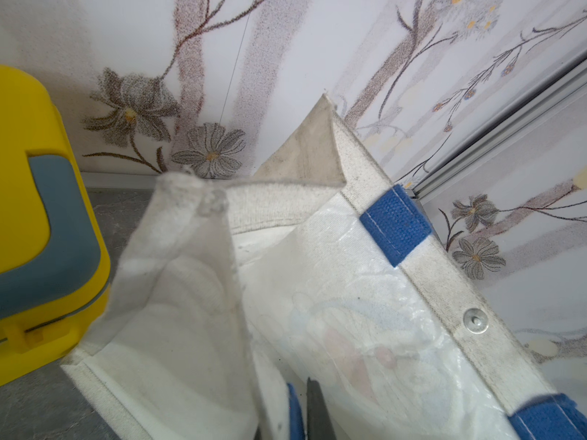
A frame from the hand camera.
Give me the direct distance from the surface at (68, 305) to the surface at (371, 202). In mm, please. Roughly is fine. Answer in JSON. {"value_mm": 173}
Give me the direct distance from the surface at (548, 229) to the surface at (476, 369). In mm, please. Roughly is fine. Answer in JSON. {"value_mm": 554}
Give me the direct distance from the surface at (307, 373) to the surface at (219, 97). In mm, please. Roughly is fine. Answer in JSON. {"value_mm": 295}
